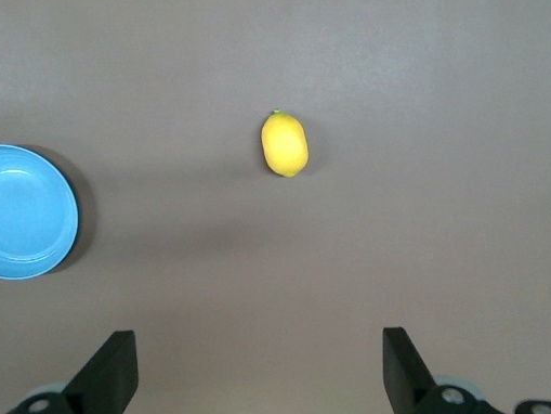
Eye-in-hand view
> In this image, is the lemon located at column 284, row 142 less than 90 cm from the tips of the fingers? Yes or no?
yes
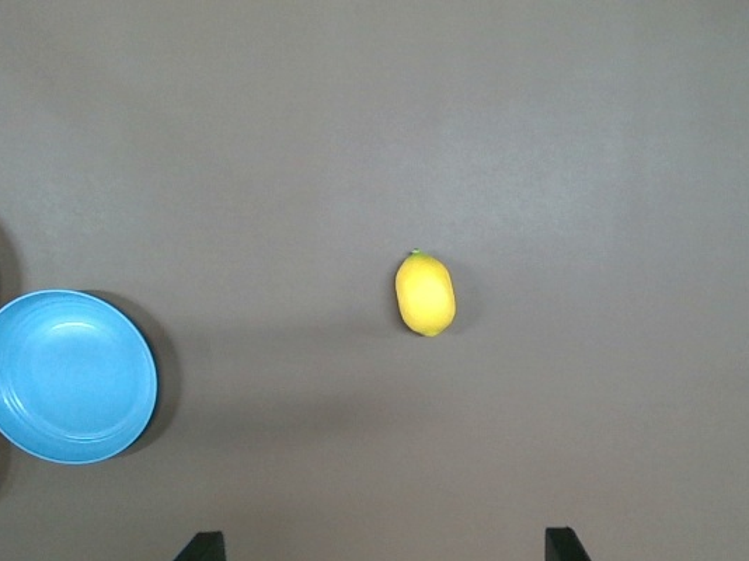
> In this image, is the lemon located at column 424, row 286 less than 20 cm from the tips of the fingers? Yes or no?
no
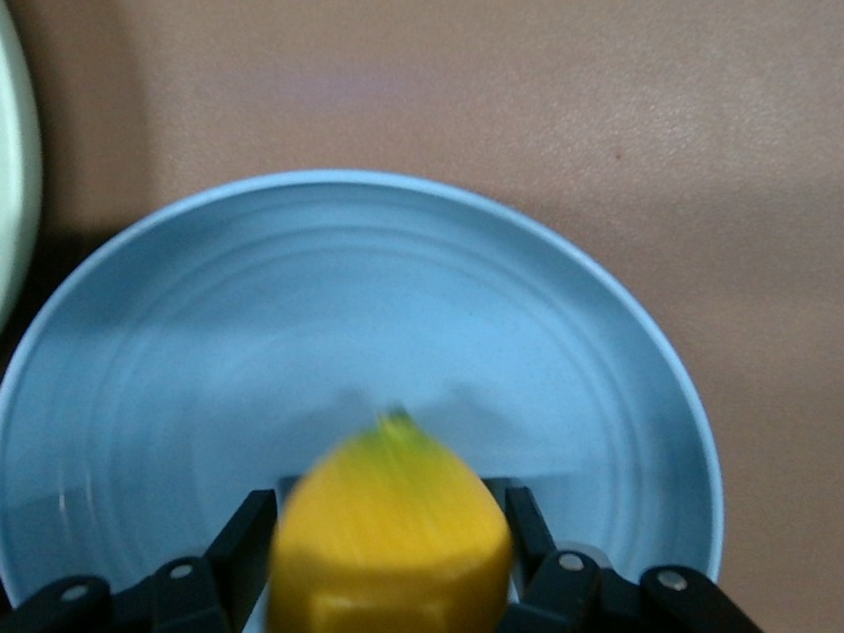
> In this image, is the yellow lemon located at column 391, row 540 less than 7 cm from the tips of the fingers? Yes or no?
yes
